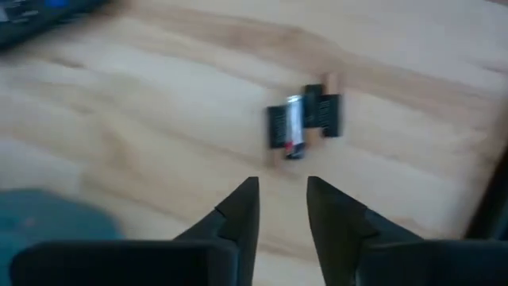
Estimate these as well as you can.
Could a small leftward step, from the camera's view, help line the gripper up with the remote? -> yes
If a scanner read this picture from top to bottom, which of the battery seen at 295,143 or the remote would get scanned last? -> the battery
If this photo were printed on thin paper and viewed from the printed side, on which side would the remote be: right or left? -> left
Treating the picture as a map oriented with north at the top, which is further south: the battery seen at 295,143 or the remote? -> the battery
